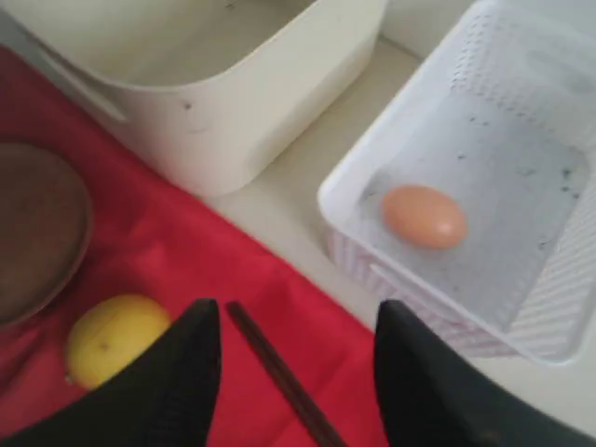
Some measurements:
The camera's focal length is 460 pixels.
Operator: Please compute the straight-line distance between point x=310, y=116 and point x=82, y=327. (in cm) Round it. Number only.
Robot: 21
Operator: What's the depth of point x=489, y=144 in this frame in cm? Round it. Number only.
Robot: 37
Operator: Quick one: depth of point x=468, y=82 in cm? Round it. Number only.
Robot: 38
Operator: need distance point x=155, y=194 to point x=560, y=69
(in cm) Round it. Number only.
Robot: 30
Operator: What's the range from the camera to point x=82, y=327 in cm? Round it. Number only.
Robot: 26
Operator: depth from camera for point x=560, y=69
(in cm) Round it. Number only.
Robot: 33
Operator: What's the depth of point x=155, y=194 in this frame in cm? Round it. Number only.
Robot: 33
